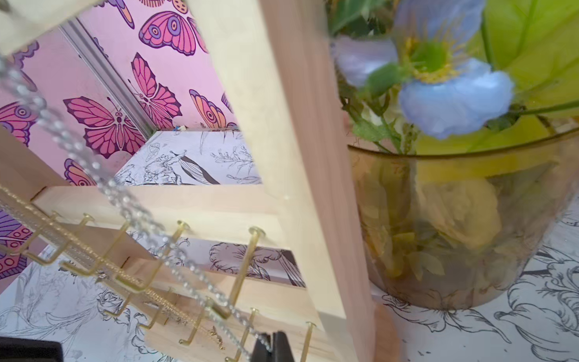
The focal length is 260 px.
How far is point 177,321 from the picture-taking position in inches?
10.34

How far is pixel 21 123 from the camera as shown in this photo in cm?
48.5

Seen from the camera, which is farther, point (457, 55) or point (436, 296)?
point (436, 296)

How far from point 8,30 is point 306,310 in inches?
6.38

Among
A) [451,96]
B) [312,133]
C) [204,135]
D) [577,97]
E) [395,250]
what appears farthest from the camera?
[204,135]

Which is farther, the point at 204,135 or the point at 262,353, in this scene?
the point at 204,135

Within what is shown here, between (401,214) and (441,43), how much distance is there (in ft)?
0.28

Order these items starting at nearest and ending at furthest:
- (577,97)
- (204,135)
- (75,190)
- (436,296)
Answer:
(577,97) → (75,190) → (436,296) → (204,135)

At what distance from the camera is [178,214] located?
0.367 ft

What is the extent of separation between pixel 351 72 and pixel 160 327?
0.30 meters

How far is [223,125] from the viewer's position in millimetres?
578

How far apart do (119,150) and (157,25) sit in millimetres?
327

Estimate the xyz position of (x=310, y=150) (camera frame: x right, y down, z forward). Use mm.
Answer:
(4, -6, 60)

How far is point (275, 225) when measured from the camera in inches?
3.64

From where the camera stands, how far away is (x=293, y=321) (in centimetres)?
16.1

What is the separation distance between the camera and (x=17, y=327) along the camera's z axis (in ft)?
1.13

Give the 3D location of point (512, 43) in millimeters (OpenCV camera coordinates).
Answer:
(110, -63, 145)

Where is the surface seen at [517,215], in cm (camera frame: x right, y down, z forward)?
(11.3, 1.7, 14.0)

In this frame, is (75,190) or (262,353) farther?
(75,190)

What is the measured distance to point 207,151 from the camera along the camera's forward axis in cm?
49.7

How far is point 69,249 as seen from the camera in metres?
0.18

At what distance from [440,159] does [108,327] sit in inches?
15.07

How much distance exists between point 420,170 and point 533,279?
181mm
